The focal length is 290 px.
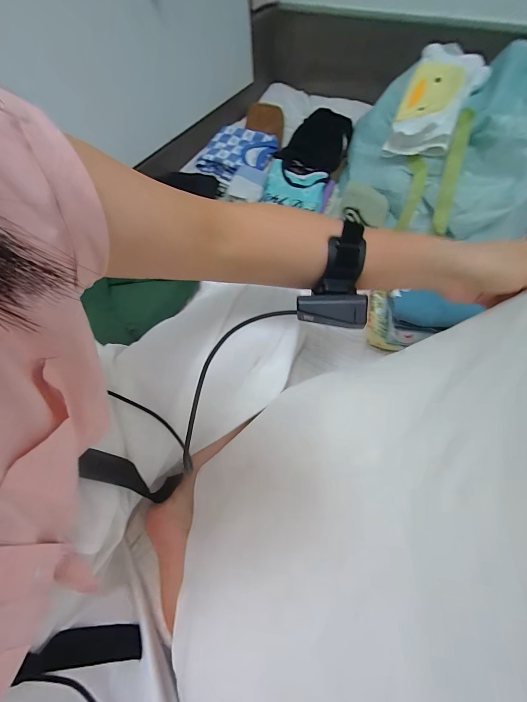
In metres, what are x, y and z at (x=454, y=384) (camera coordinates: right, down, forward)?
(0.206, 0.037, 0.318)

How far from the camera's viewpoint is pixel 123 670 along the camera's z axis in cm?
34.5

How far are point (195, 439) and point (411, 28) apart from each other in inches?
38.18

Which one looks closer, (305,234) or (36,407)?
(36,407)

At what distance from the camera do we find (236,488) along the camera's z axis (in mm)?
406

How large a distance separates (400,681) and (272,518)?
0.596 feet

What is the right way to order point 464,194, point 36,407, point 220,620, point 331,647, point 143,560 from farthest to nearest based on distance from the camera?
1. point 464,194
2. point 143,560
3. point 220,620
4. point 331,647
5. point 36,407

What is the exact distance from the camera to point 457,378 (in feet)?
1.036

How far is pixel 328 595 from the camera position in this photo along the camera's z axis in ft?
1.065

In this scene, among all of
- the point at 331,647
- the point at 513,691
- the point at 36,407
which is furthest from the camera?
the point at 331,647

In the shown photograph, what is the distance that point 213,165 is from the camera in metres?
0.754

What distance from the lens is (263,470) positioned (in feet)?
1.336

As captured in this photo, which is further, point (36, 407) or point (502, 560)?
point (502, 560)

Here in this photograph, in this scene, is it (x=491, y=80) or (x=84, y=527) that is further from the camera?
(x=491, y=80)

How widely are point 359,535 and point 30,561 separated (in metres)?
0.311

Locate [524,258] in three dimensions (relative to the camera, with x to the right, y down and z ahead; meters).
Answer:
(0.228, -0.081, 0.257)

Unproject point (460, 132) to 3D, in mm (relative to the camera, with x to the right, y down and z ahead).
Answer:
(354, -393, 531)

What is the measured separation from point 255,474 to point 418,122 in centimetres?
68.3

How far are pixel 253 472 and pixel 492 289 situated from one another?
0.350 meters

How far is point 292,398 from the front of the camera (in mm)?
429

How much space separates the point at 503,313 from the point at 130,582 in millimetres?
555

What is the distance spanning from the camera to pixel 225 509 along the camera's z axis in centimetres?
39.8

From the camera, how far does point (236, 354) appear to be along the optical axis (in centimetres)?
42.8
